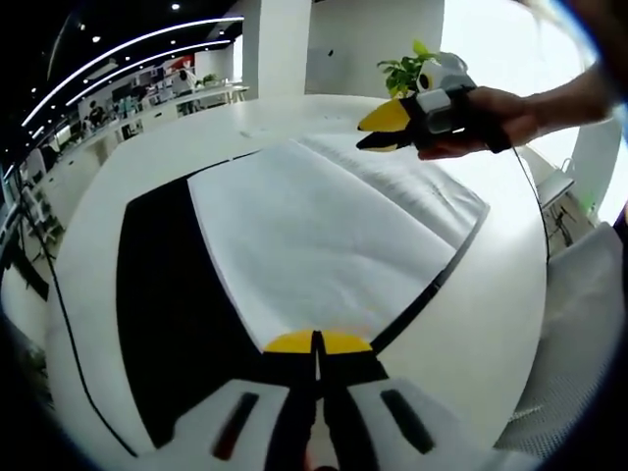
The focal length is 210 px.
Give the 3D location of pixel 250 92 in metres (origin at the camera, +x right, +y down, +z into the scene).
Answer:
(-0.908, -1.953, 2.246)

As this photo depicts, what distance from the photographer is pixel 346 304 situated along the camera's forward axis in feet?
0.448

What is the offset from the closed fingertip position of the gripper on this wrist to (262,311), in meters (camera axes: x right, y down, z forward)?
(-0.040, -0.007, 0.015)

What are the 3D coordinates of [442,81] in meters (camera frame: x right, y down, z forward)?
(0.148, -0.181, 0.159)

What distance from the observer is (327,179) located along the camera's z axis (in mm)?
245

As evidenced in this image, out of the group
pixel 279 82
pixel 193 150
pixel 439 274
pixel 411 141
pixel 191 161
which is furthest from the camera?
pixel 279 82

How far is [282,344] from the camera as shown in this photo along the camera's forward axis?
0.291 feet

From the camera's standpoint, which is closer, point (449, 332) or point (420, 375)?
point (420, 375)

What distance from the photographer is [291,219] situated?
19.5cm

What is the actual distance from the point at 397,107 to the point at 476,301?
19.2cm

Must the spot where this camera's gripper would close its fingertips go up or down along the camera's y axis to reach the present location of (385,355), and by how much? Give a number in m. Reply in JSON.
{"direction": "down", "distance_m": 0.020}

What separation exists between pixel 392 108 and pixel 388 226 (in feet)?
0.372

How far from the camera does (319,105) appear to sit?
68.1 centimetres

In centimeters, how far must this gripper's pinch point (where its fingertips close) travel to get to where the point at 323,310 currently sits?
1.9

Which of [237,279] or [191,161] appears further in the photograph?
[191,161]

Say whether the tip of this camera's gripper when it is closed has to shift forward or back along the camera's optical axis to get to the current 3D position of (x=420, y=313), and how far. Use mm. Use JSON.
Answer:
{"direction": "forward", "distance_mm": 20}

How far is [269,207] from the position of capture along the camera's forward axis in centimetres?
20.7

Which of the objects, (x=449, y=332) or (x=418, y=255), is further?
(x=418, y=255)

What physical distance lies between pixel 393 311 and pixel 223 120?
64.8 cm

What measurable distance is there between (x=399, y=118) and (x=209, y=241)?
0.210 metres

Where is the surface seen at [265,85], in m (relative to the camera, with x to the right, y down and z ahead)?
(-0.667, -1.937, 2.118)

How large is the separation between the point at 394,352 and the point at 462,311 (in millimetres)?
75

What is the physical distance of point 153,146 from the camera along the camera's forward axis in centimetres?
39.2

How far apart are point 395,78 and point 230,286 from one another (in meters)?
0.939

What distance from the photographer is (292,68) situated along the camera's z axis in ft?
6.987

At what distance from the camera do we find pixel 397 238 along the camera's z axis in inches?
7.08

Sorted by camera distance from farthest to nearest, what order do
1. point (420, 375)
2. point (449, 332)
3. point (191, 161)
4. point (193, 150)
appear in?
point (193, 150) > point (191, 161) > point (449, 332) > point (420, 375)
